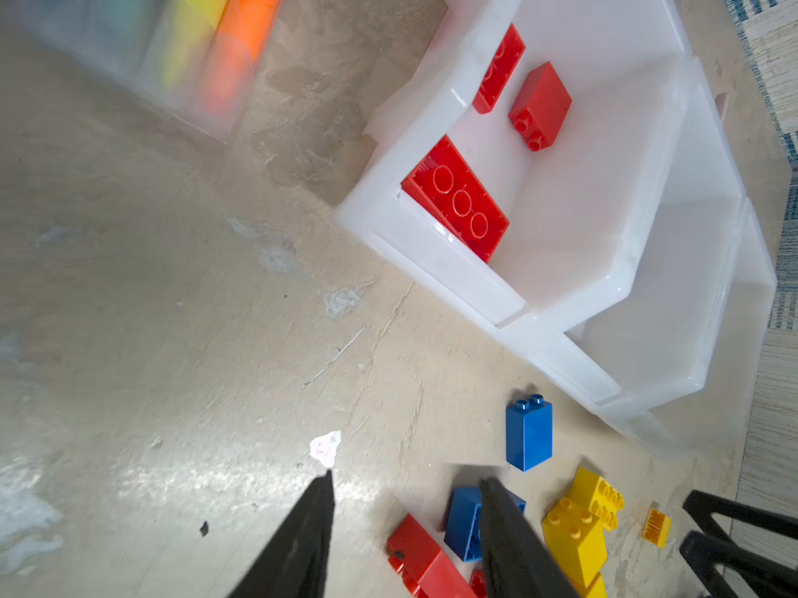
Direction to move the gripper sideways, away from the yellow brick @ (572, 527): left.
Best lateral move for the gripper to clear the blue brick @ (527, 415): left.
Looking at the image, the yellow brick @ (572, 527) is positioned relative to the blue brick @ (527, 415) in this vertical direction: down.
